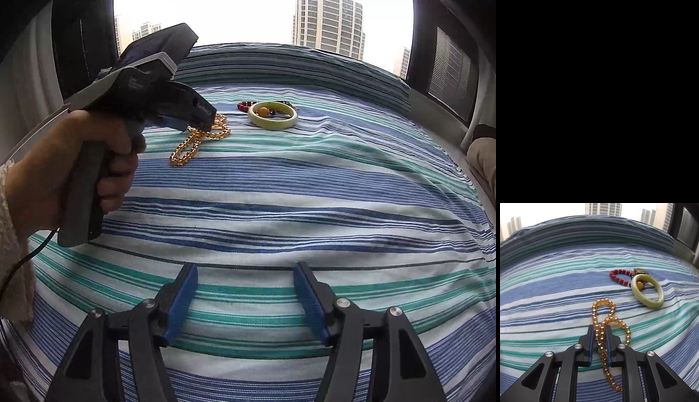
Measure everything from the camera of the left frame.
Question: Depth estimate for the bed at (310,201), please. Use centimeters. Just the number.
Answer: 15.8

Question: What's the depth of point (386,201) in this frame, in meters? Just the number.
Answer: 0.159

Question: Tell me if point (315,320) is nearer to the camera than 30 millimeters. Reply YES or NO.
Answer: NO

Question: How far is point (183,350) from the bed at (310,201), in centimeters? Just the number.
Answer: 14.5

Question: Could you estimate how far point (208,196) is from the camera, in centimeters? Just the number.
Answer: 16.2

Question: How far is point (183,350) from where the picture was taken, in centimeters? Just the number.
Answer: 7.9

